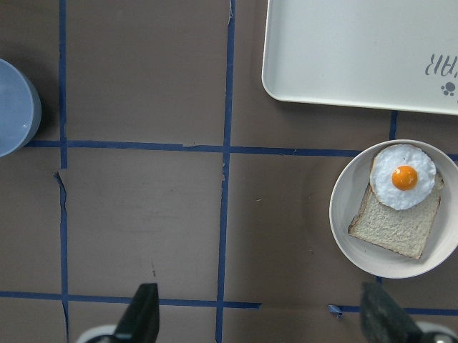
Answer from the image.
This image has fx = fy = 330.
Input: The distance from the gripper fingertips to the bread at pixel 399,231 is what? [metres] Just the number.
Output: 0.391
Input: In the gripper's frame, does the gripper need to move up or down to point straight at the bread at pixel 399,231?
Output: down
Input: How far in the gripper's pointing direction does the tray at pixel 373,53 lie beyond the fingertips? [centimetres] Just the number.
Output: 33.5
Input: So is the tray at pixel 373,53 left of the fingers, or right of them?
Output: right
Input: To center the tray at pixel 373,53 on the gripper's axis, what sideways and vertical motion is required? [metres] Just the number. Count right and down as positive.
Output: (0.187, -0.190)
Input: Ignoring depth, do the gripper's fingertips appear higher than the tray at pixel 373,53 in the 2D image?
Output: no
